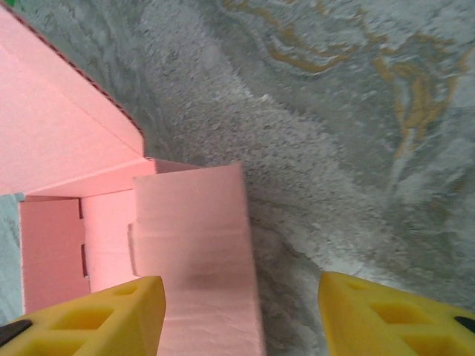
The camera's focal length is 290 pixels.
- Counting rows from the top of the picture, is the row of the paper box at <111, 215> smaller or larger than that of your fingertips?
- smaller
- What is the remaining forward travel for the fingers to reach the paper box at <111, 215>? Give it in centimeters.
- approximately 10.3 centimeters
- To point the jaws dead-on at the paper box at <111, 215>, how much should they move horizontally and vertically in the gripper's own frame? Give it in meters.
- left by 0.090 meters, down by 0.038 meters
